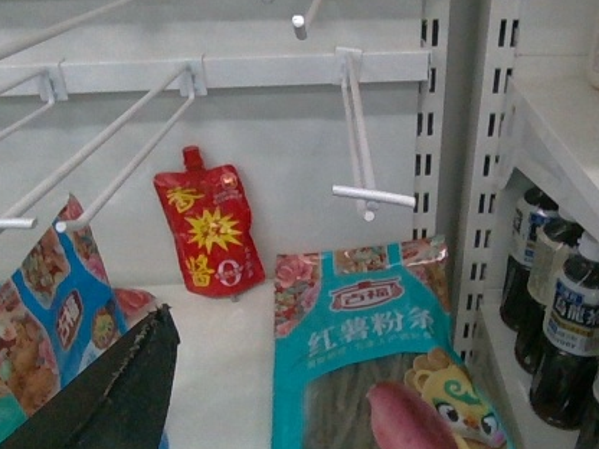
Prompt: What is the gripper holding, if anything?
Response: Nothing that can be seen

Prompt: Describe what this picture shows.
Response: Packaged goods lean against the back of a white store display with metal hanging hooks, and dark bottles stand on a shelf to the right.

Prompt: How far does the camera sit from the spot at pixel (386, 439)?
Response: 44.7 cm

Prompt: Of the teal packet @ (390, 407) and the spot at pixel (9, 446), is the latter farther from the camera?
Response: no

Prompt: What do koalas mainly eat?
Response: Koalas mainly eat eucalyptus leaves.

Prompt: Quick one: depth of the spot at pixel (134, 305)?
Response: 64.0 cm

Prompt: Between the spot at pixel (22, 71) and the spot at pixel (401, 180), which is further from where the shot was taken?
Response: the spot at pixel (401, 180)

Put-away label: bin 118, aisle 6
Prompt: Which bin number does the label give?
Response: Bin 118

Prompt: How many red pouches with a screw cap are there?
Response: There is one red pouch with a screw cap.

